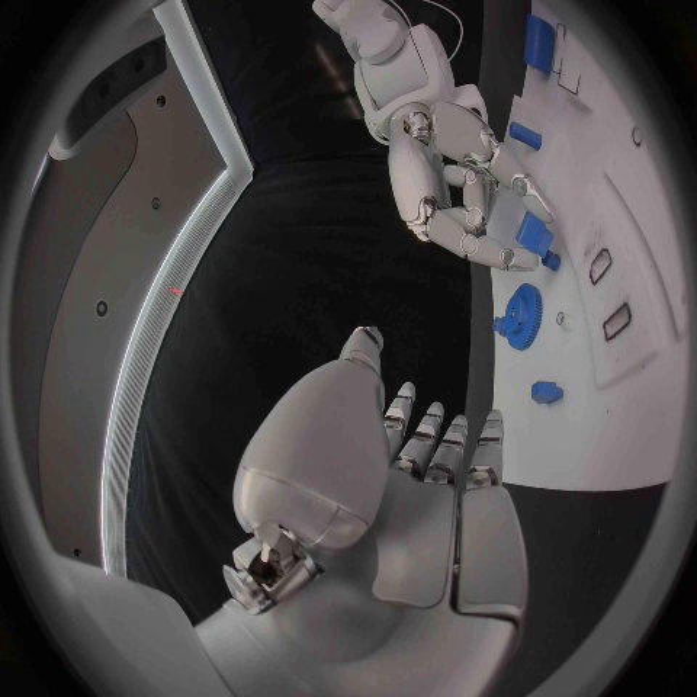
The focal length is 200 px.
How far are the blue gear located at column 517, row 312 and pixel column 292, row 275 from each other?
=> My estimate is 87.1 centimetres.
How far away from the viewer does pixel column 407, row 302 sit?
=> Roughly 71.0 centimetres from the viewpoint.
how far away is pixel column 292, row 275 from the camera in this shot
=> The camera is 86.6 centimetres from pixel column 292, row 275.
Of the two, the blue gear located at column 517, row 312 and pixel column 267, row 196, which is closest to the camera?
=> Should be the blue gear located at column 517, row 312.
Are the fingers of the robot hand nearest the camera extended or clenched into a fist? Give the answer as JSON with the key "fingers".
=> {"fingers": "extended"}
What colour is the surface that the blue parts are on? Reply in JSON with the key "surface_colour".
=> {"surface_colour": "white"}
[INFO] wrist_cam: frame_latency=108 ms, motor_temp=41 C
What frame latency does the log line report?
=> The log line reports a frame latency of 108 ms.
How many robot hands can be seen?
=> Two robot hands
